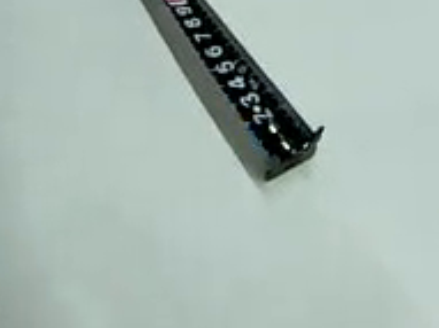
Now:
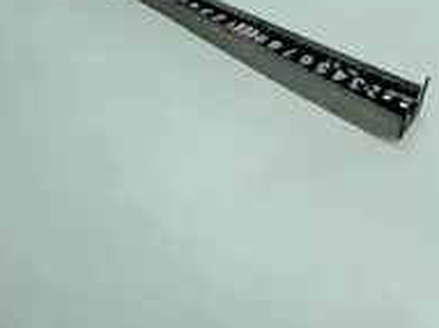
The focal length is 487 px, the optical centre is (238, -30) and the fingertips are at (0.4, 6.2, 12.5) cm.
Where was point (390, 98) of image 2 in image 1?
[275, 132]
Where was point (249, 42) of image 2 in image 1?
[169, 10]
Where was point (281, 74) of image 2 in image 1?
[183, 58]
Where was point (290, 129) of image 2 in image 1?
[173, 125]
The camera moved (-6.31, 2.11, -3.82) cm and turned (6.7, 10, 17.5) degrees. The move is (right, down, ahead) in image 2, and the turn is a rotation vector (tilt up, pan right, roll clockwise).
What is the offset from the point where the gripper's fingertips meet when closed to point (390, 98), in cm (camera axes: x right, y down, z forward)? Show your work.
Match in image 1: (275, 132)
Lens distortion: large, but it mostly cancels out here
Without the rotation = (275, 132) rotated by (-6.7, -10, -17.5) degrees = (249, 189)
Parallax in x = 249 - 390 = -141 px
Pixels from centre = 249 - 238 = 11 px
Depth = (focal length · move right - pixels from centre · move ahead) / parallax = (487 · (-6.31) - 11 · (-3.82)) / (-141) = (-3072.97 - (-42.02)) / (-141) = -3030.95 / (-141) = 21.5 cm
Right of the camera ≈ 7.1 cm
Down from the camera ≈ 6.0 cm
Offset = (right, down, depth) - fingertips = (7.1, 6.0, 21.5) - (0.4, 6.2, 12.5) = (6.7, -0.2, 9.0) cm
Between the fingers? no
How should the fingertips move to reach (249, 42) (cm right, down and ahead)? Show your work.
Match in image 1: (169, 10)
Lens distortion: small
Without the rotation = (169, 10) rotated by (-6.7, -10, -17.5) degrees = (104, 104)
Parallax in x = 104 - 249 = -145 px
Pixels from centre = 104 - 238 = -134 px
Depth = (focal length · move right - pixels from centre · move ahead) / parallax = (487 · (-6.31) - (-134) · (-3.82)) / (-145) = (-3072.97 - 511.88) / (-145) = -3584.85 / (-145) = 24.7 cm
Right of the camera = (x - centre x) · depth / focal length = (249 - 238) · 24.7 / 487 = 0.6 cm
Down from the camera = (y - centre y) · depth / focal length = (42 - (-30)) · 24.7 / 487 = 3.7 cm
Offset = (right, down, depth) - fingertips = (0.6, 3.7, 24.7) - (0.4, 6.2, 12.5) = (0.2, -2.5, 12.2) cm
Between the fingers? no
